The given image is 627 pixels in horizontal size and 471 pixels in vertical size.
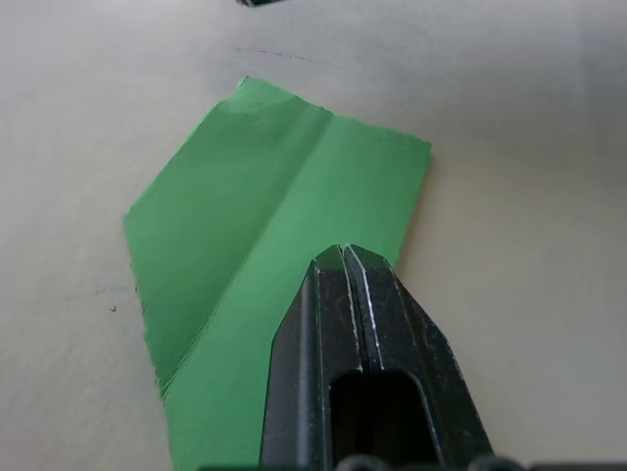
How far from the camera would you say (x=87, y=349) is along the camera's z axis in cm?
9.5

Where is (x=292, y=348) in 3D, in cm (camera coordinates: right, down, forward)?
(-0.3, 1.9, 6.3)

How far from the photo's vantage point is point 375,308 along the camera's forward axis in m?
0.066

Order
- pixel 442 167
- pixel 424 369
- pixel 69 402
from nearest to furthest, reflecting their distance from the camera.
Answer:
pixel 424 369 < pixel 69 402 < pixel 442 167

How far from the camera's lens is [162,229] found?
10.9cm

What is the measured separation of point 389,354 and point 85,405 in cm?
7.4

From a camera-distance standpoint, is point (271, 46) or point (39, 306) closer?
point (39, 306)

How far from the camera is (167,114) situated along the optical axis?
0.463 ft

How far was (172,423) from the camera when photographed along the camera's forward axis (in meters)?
0.082

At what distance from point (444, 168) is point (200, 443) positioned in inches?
4.18

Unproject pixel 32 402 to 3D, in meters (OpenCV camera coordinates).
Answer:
(-0.066, 0.039, 0.089)

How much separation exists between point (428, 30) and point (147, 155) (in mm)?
141

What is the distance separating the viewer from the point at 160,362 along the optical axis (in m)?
0.090

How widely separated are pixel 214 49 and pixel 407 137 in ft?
0.310

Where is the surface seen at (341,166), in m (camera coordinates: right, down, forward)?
(0.009, -0.022, 0.124)

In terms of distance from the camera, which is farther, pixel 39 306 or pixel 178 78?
pixel 178 78

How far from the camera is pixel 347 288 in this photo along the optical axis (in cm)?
7.1

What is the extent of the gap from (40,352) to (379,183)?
0.338ft

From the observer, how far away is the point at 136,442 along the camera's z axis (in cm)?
8.3

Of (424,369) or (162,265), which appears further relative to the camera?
(162,265)

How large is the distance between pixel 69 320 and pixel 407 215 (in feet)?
0.320

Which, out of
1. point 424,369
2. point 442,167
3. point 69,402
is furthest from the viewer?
point 442,167

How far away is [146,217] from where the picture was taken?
0.374ft
